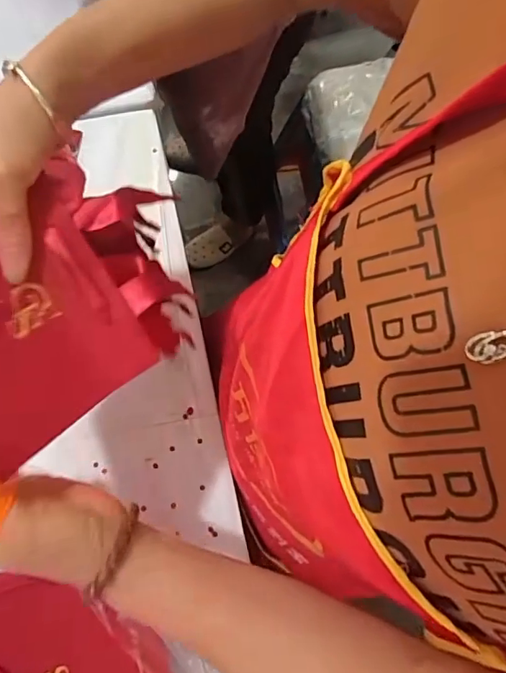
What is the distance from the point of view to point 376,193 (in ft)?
0.678

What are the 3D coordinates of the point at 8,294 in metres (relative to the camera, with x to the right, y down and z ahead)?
(-0.136, -0.024, 0.252)

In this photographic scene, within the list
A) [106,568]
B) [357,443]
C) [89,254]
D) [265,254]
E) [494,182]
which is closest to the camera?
[494,182]

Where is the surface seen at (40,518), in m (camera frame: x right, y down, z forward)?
(-0.104, 0.088, 0.230)

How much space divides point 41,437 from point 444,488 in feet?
0.616

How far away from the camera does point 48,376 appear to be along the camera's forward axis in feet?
0.846

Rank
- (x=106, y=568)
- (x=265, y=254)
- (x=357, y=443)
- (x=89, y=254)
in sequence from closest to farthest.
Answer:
1. (x=357, y=443)
2. (x=106, y=568)
3. (x=89, y=254)
4. (x=265, y=254)

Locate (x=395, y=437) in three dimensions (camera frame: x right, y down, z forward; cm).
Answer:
(4.9, 3.5, 18.9)

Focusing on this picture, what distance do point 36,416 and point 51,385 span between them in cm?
1.9

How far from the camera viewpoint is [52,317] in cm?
26.9

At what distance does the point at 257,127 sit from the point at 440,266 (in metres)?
1.026

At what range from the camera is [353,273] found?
20.5 centimetres

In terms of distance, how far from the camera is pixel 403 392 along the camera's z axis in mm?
189

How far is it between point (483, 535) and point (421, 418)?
0.038 meters

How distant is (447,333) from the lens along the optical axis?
0.181 meters

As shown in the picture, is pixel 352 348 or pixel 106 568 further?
pixel 106 568

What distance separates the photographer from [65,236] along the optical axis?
264 mm

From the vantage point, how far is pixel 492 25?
0.185m

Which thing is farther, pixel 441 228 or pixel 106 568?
pixel 106 568

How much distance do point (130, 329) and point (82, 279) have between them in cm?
4.2

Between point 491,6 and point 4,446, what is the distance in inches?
10.89

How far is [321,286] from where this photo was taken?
224 millimetres

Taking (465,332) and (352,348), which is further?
(352,348)
